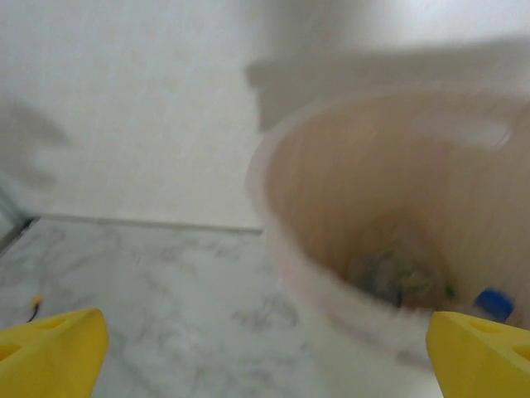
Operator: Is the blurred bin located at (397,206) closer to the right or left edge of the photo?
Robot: right
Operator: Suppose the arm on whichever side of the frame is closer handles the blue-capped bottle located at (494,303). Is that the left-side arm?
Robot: no
